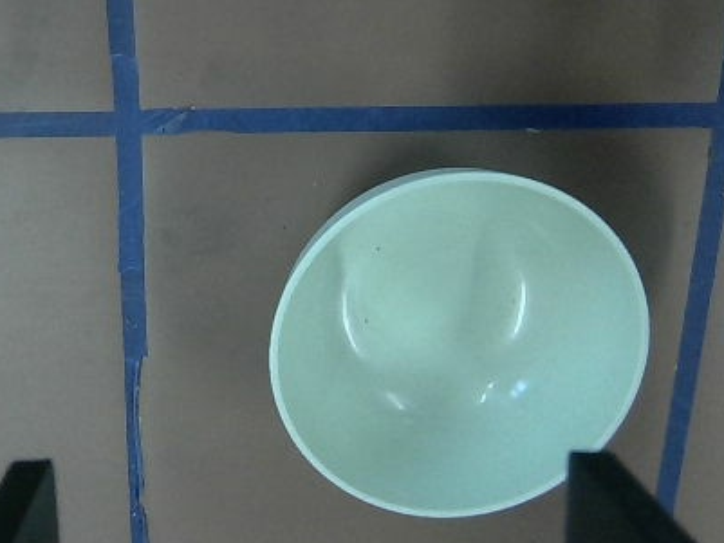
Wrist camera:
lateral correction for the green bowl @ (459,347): Right.
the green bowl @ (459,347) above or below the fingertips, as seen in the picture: Above.
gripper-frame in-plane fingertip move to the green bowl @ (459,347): 7.8 cm to the right, then 3.7 cm down.
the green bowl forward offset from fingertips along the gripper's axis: 18.9 cm.
